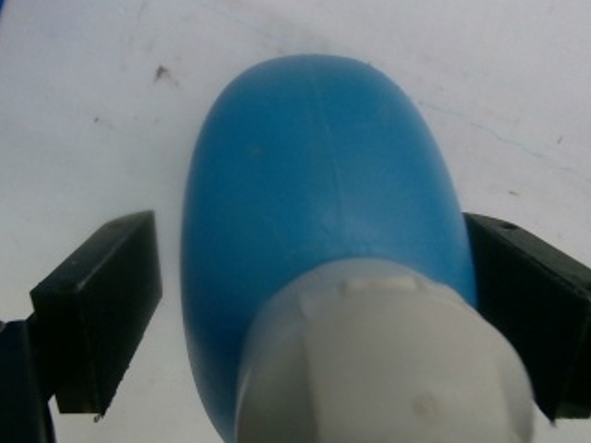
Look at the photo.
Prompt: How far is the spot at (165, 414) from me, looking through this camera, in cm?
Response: 23.8 cm

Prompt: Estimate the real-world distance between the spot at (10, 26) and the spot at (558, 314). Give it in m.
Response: 0.255 m

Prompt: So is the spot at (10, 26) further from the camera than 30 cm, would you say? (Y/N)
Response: N

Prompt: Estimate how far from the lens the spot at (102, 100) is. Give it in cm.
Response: 20.5 cm

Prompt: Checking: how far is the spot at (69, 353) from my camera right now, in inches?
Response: 2.7 in

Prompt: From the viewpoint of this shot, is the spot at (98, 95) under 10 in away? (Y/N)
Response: Y

